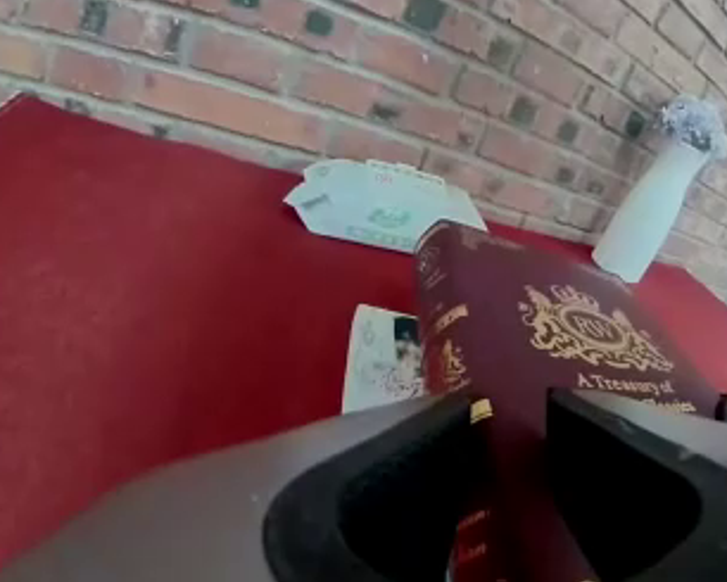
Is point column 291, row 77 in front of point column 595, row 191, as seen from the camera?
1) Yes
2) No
1) Yes

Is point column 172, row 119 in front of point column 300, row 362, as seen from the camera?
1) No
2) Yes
1) No

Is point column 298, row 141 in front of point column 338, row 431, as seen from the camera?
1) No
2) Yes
1) No

